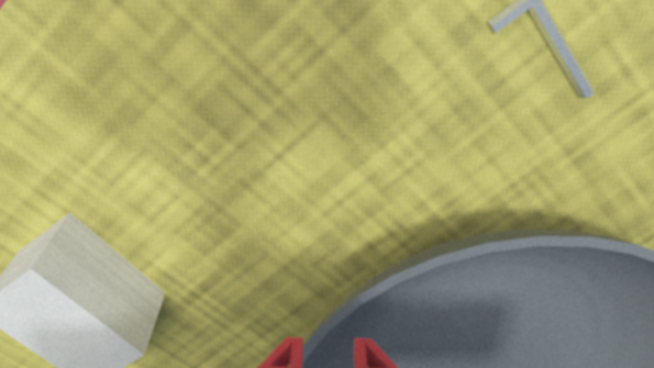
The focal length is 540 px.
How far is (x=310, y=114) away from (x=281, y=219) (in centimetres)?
3.6

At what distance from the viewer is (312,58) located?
14.4cm

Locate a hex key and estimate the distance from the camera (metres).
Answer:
(550, 34), 0.139 metres

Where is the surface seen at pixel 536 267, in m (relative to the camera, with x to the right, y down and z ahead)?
(0.068, 0.027, 0.176)

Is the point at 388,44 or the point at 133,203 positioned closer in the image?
the point at 388,44

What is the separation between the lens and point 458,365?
0.199 metres

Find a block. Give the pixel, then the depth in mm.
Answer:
(75, 302), 149 mm

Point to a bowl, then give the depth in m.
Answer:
(510,314), 0.187 m

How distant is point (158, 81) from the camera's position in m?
0.146

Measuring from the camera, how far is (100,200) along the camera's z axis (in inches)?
6.47

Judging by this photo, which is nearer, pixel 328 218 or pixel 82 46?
pixel 82 46

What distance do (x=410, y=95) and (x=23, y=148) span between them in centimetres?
11.2

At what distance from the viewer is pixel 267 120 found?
15.3cm

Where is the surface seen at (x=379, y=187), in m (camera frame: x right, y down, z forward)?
(0.016, 0.001, 0.165)

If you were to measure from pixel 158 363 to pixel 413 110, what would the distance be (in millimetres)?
133

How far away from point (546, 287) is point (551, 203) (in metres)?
0.031

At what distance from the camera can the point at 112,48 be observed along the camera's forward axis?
0.141 m

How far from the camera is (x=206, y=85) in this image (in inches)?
5.79

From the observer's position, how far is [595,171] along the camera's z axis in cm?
16.4
